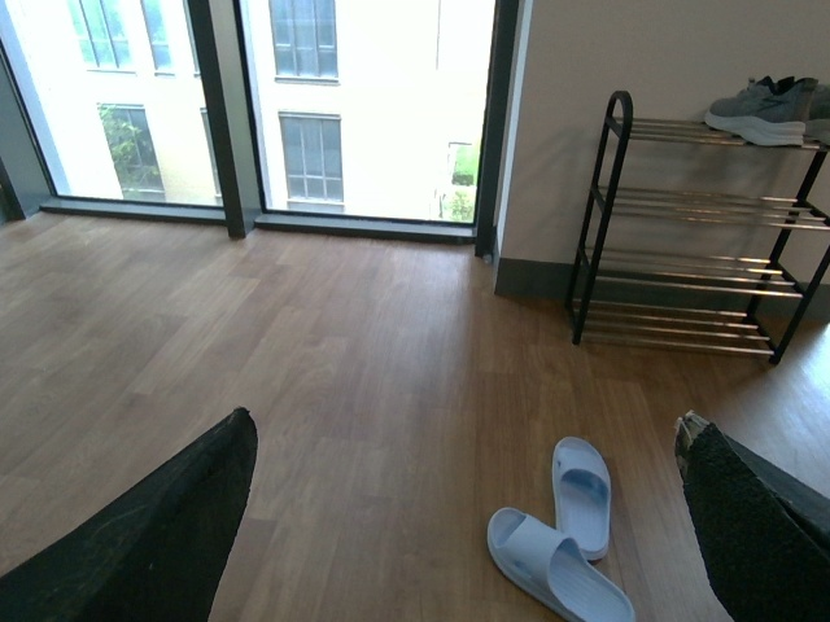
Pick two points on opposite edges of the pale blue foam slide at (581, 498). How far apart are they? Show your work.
Actual size ≈ 8.4 cm
Endpoints: (554, 498), (610, 498)
Apparent size = 610 - 554 = 56 px
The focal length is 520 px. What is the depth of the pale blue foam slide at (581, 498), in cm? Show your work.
Depth = focal length × actual size / apparent size = 520 × 8.4 / 56 = 78.0 cm
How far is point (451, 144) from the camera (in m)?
1.728
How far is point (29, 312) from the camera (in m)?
1.258
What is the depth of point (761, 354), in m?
1.099
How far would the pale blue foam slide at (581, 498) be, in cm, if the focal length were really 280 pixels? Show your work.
Depth = focal length × actual size / apparent size = 280 × 8.4 / 56 = 42.0 cm
